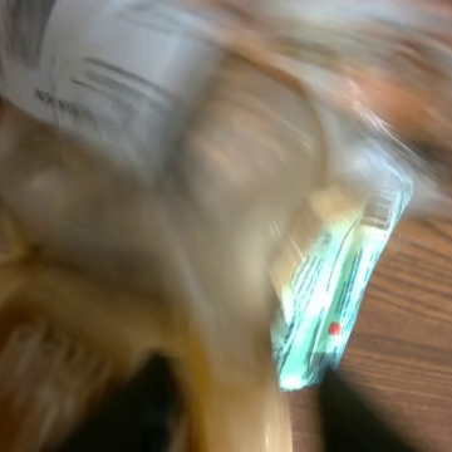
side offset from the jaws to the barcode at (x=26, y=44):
left 3 inches
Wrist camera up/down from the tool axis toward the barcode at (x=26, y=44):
up
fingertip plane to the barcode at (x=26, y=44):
3 inches
